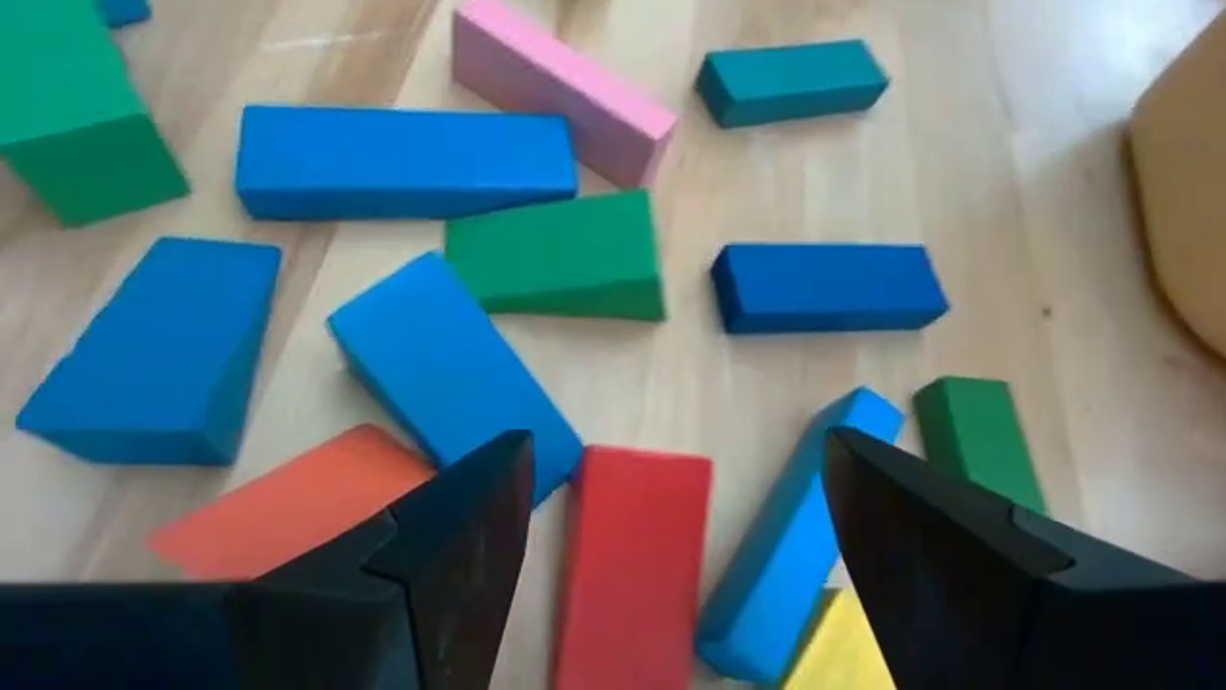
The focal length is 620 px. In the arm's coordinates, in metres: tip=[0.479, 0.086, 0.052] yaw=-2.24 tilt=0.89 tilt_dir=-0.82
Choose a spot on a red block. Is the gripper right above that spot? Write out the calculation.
Red block: pixel (631, 562)
Going straight down, the gripper lands at: (641, 496)
Error right in the picture ≈ -0.001 m
Error up in the picture ≈ -0.013 m
Picture right, in the arm's axes = (cos(yaw), sin(yaw)) = (cos(-2.24), sin(-2.24)) = (-0.620, -0.784)
Picture up, in the arm's axes = (-sin(yaw), cos(yaw)) = (0.784, -0.620)
Move = error right × picture right + error up × picture up = -0.001 × (-0.620, -0.784) + (-0.013) × (0.784, -0.620) = (-0.010, 0.009) m
Target = tip + move = (0.479, 0.086) + (-0.010, 0.009) = (0.469, 0.095) m
Distance to move = √((-0.010)² + 0.009²) = 0.013 m
Lined up (within 0.02 m)? 0.013 < 0.02, so yes
